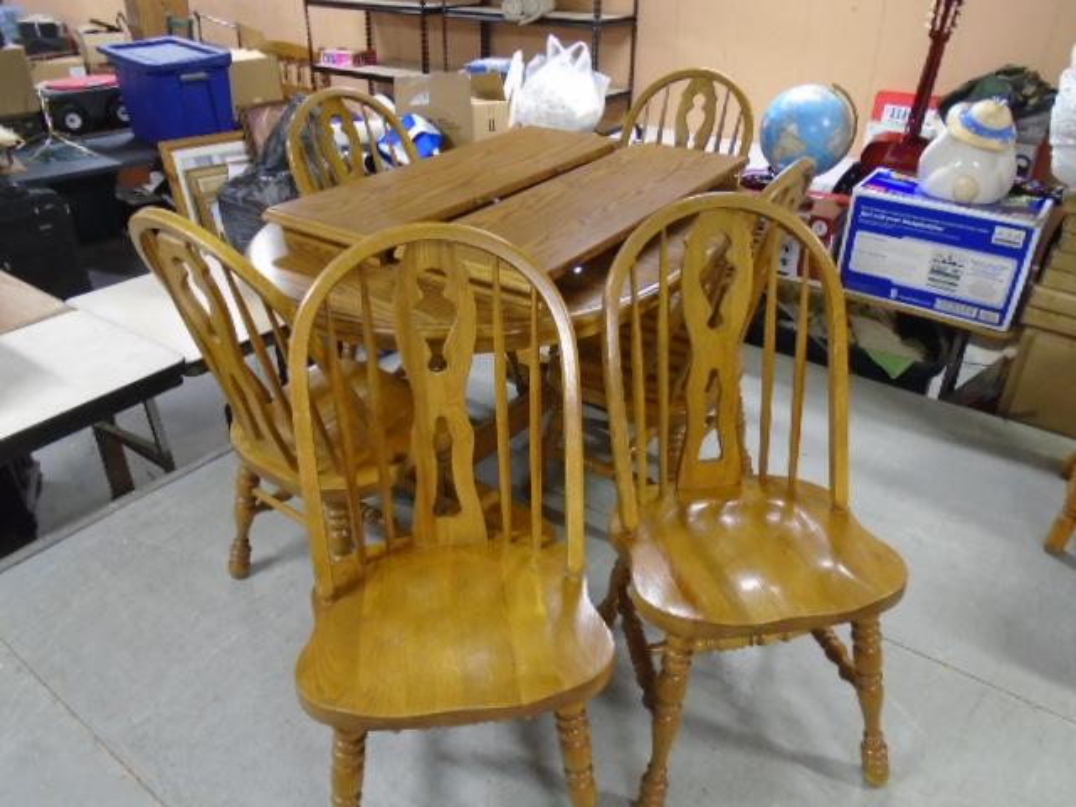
What depth would a depth sensor at the camera report for the wooden plank near (437, 185) in meters? Leave out the unit.
2.51
The cardboard box near (940, 249) is how far from the wooden plank near (437, 185) in meters? Leave out the unit.
1.47
What's the depth to the cardboard box near (940, 249) in meters? Leave out the unit.
3.05
Range to the spot at pixel (819, 596) in meters? Leave out the unit.
1.99
Looking at this photo, would you say the blue tote lid is nearer to the camera than the white ceramic cookie jar? (Y/N)
N
Estimate how far from the lens the world globe is. Give it in meters. Leave out the unit.
3.21
Which is farther out, the spot at pixel (927, 384) or the plastic container near (174, 86)?
plastic container near (174, 86)
